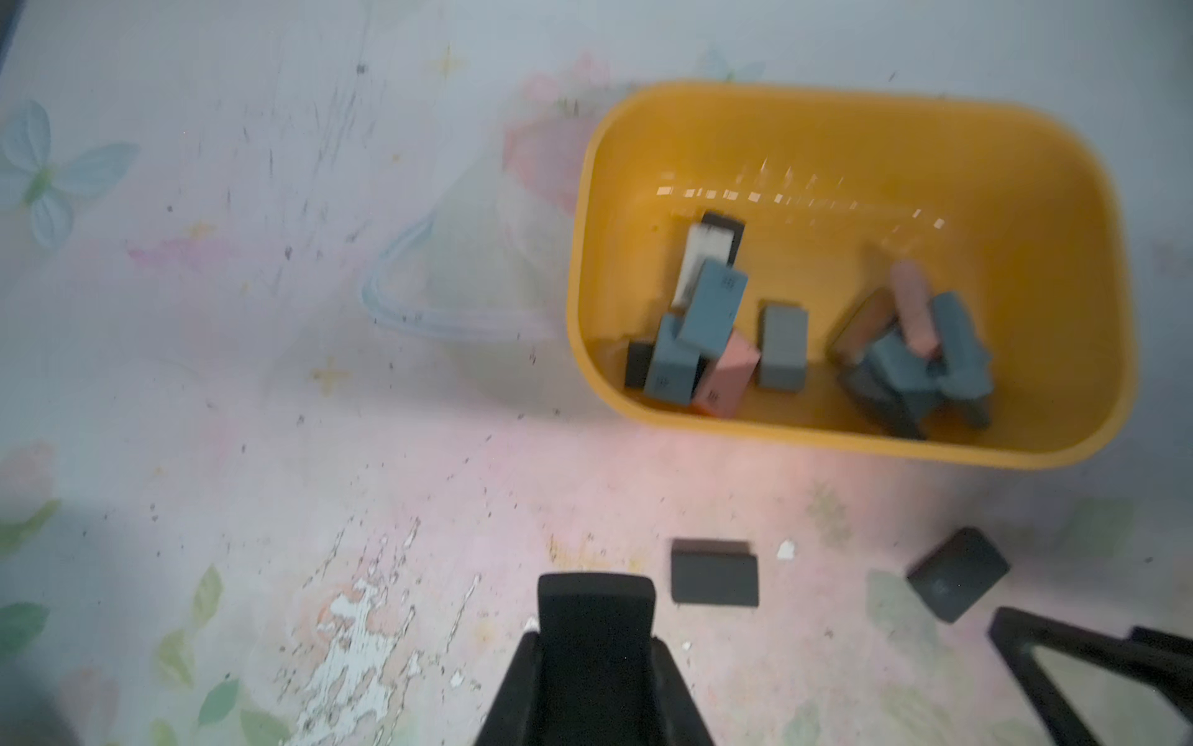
- Tell me the actual length of the dark eraser located at column 954, row 576. [centimeters] Reply in plain English.
- It's about 4.6 centimetres long.
- Quick one: depth of the black eraser located at column 714, row 219? [centimeters] Reply in plain English.
- 24.2 centimetres.
- What distance is the dark eraser located at column 954, row 576 from the camera at? [centimeters] Reply in plain English.
- Looks like 21.7 centimetres.
